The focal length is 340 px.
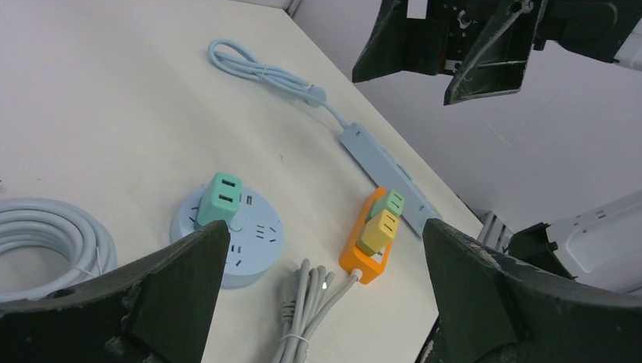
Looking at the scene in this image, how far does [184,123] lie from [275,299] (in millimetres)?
242

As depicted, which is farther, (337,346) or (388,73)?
(337,346)

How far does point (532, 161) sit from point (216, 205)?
68.7 cm

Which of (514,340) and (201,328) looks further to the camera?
(201,328)

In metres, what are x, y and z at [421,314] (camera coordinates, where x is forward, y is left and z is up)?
(0.445, -0.134, -0.177)

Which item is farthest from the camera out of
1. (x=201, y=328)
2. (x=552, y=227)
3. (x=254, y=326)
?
(x=552, y=227)

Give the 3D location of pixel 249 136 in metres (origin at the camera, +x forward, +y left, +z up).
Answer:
(0.477, 0.100, 0.064)

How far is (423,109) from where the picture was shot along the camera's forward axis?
80.4 centimetres

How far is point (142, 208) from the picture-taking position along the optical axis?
0.327m

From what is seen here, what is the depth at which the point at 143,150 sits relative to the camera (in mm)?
368

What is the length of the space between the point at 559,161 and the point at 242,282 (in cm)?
68.3

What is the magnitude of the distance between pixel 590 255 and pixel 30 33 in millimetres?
704

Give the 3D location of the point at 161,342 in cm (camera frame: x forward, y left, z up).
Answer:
(9.0, 4.2, -4.2)

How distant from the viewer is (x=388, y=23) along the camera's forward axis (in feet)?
0.990

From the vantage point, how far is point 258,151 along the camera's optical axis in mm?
468

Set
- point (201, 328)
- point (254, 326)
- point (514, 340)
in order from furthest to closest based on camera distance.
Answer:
point (254, 326) > point (201, 328) > point (514, 340)

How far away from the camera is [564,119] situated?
25.73 inches

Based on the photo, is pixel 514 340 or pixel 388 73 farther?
pixel 388 73

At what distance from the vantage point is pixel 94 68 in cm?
40.0

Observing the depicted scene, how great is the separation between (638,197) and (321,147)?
0.419m

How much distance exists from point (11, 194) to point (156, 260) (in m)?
0.267

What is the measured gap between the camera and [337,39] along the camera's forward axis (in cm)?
87.4

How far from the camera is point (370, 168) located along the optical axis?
0.568m
